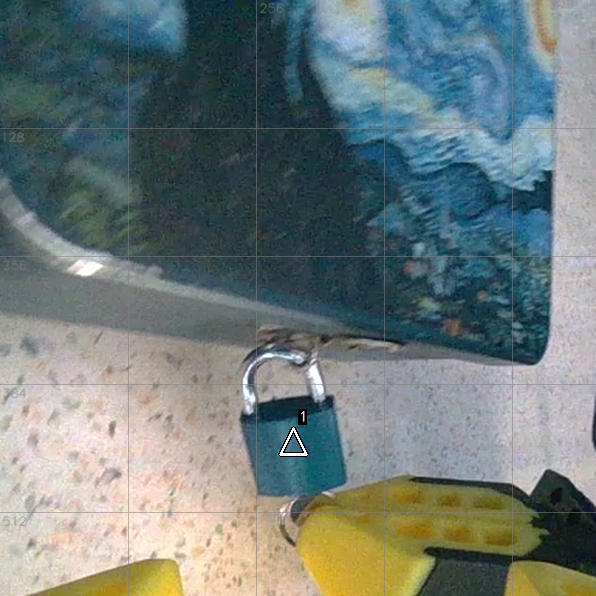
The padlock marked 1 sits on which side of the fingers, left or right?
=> Left, I think.
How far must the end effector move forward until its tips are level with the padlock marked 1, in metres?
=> 0.056 m.
